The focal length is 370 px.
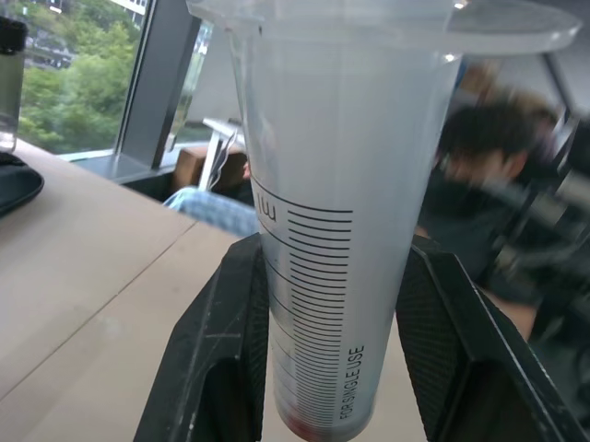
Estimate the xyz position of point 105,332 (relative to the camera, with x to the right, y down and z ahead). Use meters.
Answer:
(-0.147, 0.086, 0.282)

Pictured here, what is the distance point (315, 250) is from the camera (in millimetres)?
66

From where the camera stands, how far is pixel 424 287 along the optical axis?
7.1 centimetres

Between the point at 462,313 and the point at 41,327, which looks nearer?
the point at 462,313

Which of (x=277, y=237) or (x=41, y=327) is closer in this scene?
(x=277, y=237)

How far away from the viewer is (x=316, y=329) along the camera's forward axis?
0.260ft

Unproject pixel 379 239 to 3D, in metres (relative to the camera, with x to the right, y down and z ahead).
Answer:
(0.016, 0.003, 0.066)

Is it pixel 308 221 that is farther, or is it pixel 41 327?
pixel 41 327

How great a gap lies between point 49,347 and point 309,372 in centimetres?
24.3

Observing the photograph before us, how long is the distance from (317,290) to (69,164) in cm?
52.9

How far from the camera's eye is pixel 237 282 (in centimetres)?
7.1

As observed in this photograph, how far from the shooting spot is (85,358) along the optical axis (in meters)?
0.26

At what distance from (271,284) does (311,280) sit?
1.3 cm

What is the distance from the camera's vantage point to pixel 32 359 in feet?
0.78

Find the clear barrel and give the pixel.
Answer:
(323, 275)

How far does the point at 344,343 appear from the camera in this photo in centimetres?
8.1

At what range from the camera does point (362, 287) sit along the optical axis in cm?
7.2
